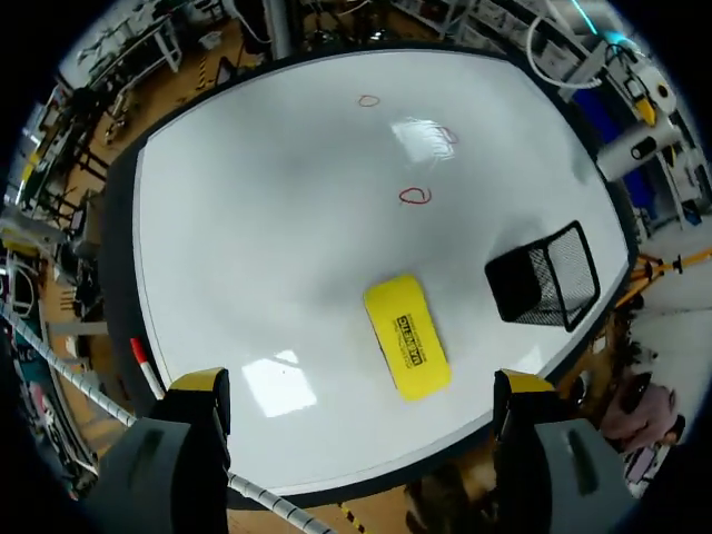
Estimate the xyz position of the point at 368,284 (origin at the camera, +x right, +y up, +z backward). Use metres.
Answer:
(0.007, -0.011, -0.222)

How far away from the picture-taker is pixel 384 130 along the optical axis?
0.827 ft

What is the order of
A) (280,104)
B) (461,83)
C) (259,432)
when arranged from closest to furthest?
(259,432) → (280,104) → (461,83)

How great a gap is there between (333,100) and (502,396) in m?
0.35

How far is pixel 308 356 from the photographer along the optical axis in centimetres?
20.8

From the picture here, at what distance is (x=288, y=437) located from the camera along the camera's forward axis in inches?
7.56

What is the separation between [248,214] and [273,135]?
0.11m

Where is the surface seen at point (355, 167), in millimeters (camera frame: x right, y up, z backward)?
(-7, 116, -241)

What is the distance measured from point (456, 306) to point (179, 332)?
0.30 m

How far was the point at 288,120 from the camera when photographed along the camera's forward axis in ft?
0.81

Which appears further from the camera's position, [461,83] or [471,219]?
[461,83]

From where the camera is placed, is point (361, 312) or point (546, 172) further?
point (546, 172)

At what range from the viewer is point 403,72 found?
0.28 meters

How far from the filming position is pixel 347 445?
0.20m

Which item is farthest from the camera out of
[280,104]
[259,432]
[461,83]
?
[461,83]

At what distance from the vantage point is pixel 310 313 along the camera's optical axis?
0.703 ft

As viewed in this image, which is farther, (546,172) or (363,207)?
(546,172)

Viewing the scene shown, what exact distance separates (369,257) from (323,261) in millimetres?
45

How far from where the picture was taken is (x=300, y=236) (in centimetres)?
22.5

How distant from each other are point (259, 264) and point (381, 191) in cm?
14.5

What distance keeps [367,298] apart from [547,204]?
0.31 metres

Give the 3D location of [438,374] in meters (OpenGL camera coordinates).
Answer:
(0.068, -0.090, -0.187)

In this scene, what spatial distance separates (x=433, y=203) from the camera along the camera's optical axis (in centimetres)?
24.0
